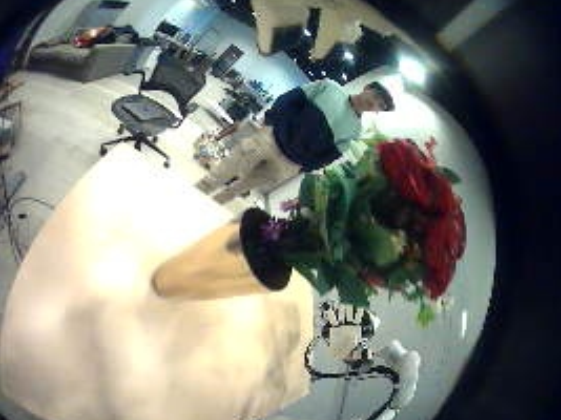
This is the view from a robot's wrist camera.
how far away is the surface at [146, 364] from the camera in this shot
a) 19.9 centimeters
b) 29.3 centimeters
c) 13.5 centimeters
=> c
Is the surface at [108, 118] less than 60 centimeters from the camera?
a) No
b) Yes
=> a
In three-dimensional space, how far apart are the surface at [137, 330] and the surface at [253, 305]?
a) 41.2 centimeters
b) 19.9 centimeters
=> a
